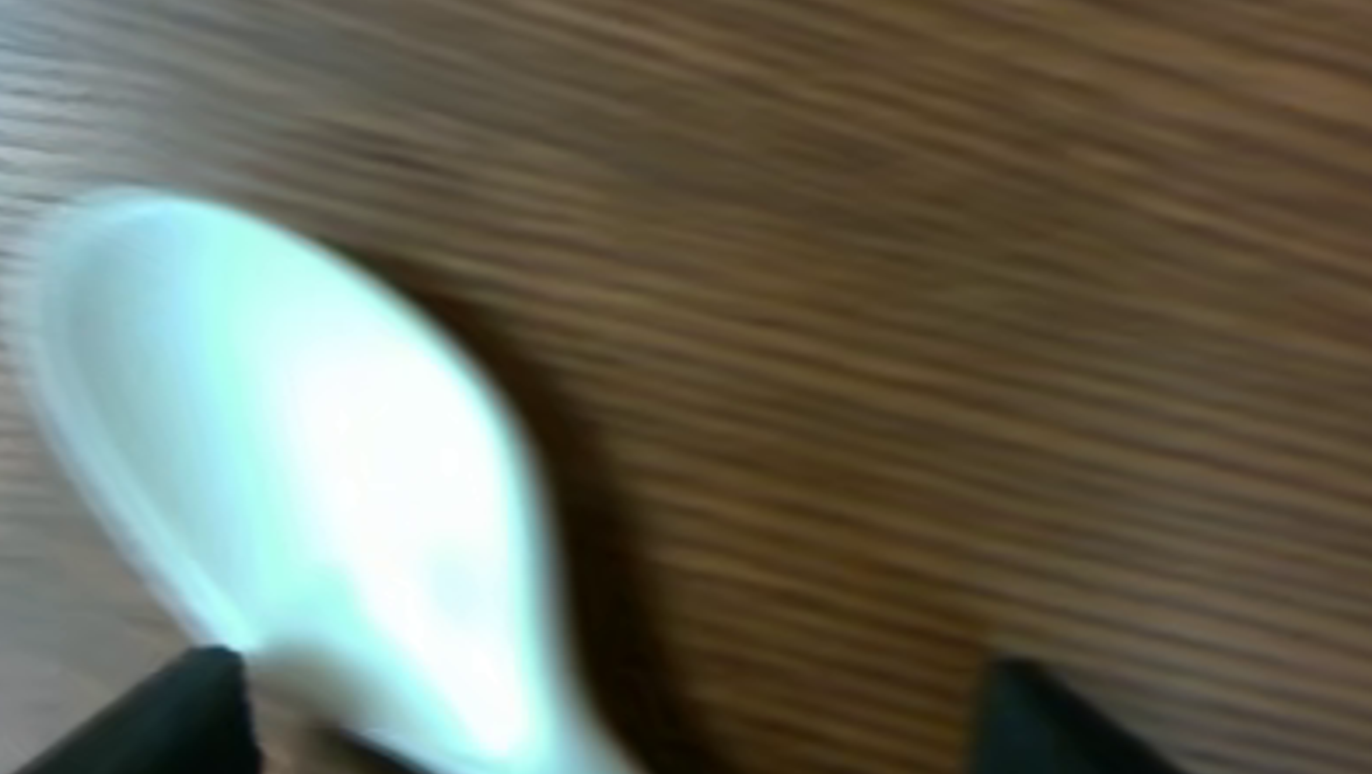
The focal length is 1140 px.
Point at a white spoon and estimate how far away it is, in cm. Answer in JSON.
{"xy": [288, 439], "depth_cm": 10.1}
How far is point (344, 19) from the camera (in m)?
0.106
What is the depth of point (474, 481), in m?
0.098
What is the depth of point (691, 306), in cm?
10.3
